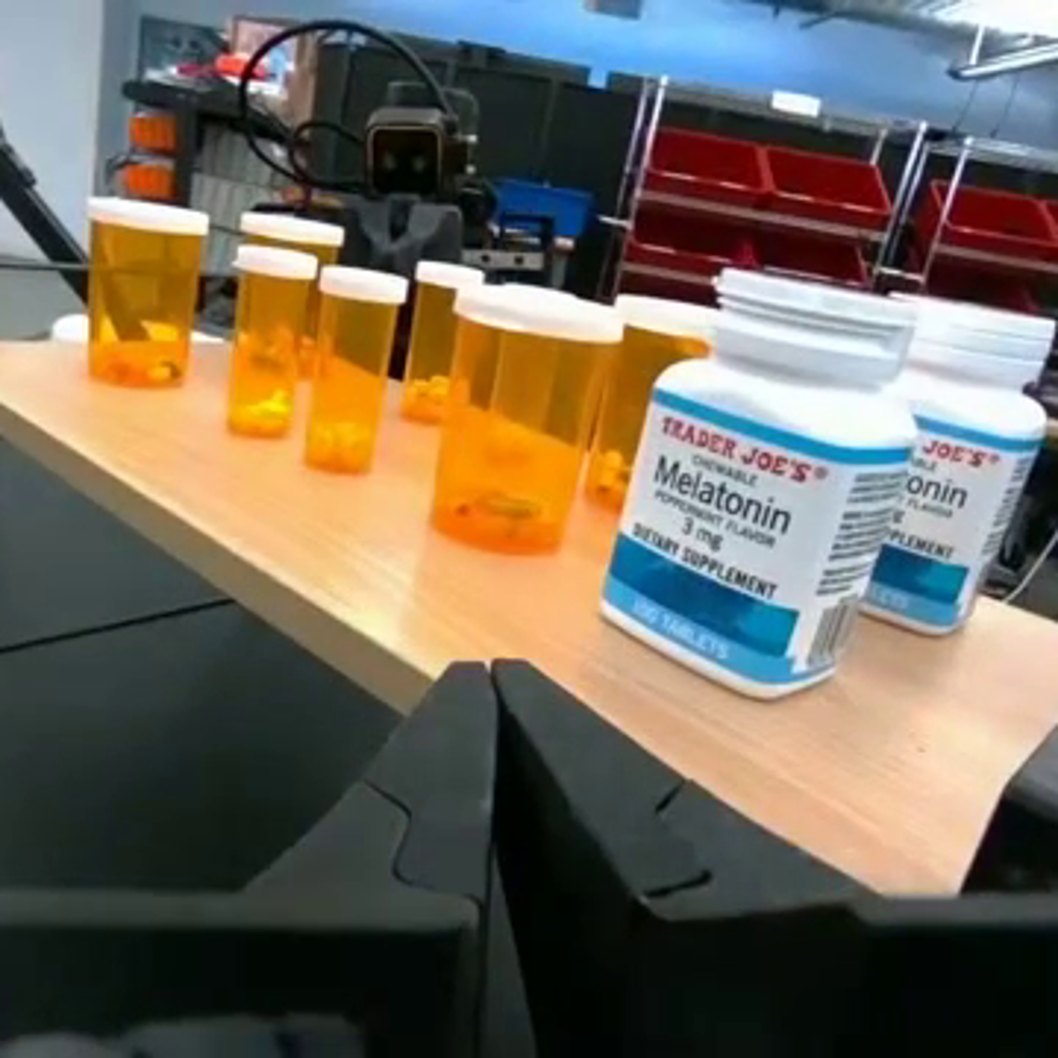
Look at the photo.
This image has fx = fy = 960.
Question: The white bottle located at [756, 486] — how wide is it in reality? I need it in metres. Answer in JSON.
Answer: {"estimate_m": 0.053}

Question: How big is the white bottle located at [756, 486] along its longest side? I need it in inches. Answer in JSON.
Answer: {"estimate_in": 3.2}

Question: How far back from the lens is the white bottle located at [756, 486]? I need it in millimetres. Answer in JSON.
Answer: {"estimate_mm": 188}

